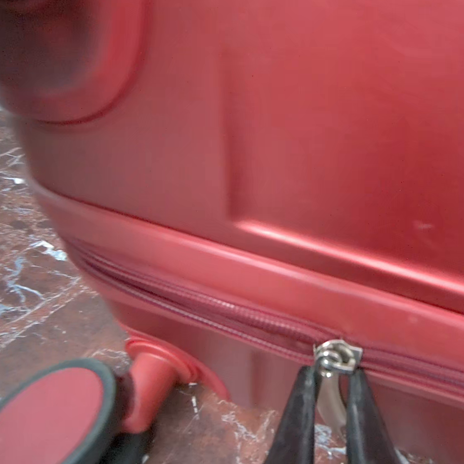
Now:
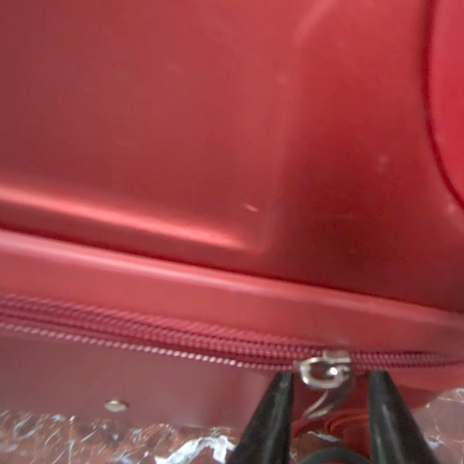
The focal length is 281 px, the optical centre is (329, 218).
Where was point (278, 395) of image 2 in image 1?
on the gripper
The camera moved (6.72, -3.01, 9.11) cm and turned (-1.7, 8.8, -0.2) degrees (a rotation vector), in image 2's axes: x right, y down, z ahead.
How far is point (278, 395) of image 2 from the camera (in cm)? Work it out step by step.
Same point in image 1: it moves with the camera, so can't triangulate
Depth by eye ≈ 7.9 cm
